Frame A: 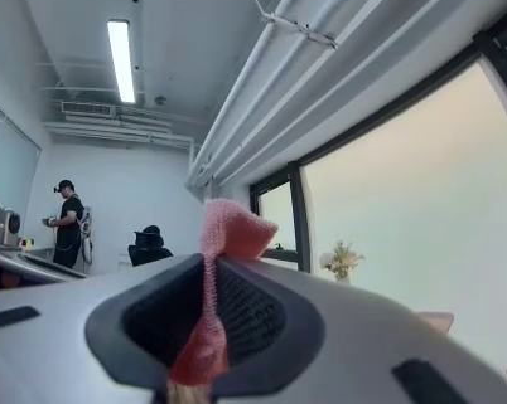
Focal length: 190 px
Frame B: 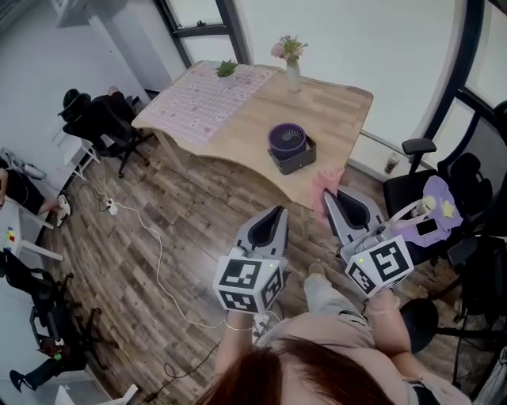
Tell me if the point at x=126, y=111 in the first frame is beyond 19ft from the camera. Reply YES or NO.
NO
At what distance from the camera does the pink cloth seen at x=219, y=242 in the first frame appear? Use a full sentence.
The z-distance from the camera to the pink cloth seen at x=219, y=242 in the first frame is 0.4ft.
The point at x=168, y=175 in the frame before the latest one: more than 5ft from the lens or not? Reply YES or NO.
YES
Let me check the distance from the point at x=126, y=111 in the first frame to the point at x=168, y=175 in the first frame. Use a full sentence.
The direct distance between the point at x=126, y=111 in the first frame and the point at x=168, y=175 in the first frame works out to 4.6ft.
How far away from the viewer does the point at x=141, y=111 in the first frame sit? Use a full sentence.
Looking through the camera, the point at x=141, y=111 in the first frame is about 8.6ft away.
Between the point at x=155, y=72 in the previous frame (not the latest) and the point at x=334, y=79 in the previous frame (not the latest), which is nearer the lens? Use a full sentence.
For the point at x=334, y=79 in the previous frame (not the latest) versus the point at x=155, y=72 in the previous frame (not the latest), closer to the camera is the point at x=334, y=79 in the previous frame (not the latest).
